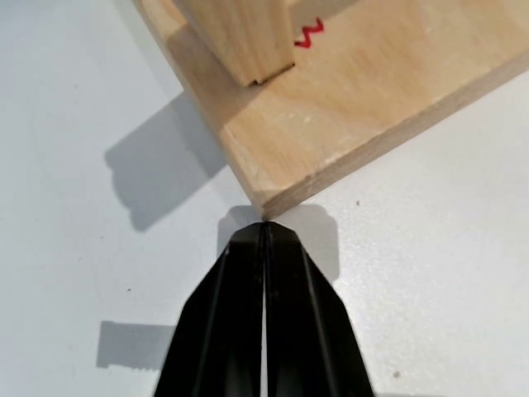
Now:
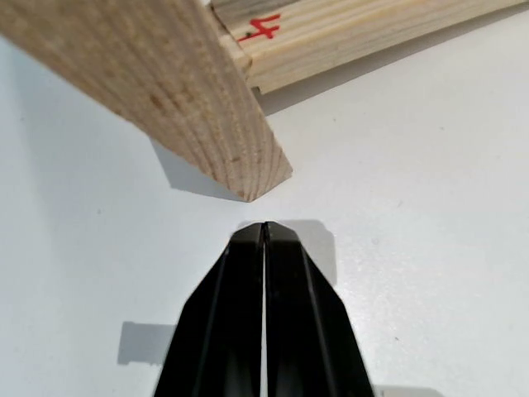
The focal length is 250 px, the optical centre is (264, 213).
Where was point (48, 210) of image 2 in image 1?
[26, 97]
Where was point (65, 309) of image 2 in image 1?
[48, 181]
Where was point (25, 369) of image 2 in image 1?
[10, 239]
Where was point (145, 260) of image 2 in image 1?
[123, 130]
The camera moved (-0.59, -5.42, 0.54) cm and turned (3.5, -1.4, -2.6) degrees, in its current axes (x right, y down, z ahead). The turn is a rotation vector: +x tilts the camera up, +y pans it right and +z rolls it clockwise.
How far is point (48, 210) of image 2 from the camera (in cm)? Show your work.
Match in image 1: (26, 97)
Lens distortion: small
Without the rotation = (26, 97) rotated by (-3.5, 1.4, 2.6) degrees = (48, 107)
Parallax in y = 107 - 210 = -103 px
Pixels from centre = 107 - 213 = -106 px
Depth = (focal length × move down - pixels from centre × move ahead) / parallax = (250 × (-5.42) - (-106) × 0.54) / (-103) = (-1355 - (-57.24)) / (-103) = -1297.76 / (-103) = 12.6 cm
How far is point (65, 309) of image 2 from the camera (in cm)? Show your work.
Match in image 1: (48, 181)
Lens distortion: small
Without the rotation = (48, 181) rotated by (-3.5, 1.4, 2.6) degrees = (61, 188)
Parallax in y = 188 - 309 = -121 px
Pixels from centre = 188 - 213 = -25 px
Depth = (focal length × move down - pixels from centre × move ahead) / parallax = (250 × (-5.42) - (-25) × 0.54) / (-121) = (-1355 - (-13.5)) / (-121) = -1341.5 / (-121) = 11.1 cm
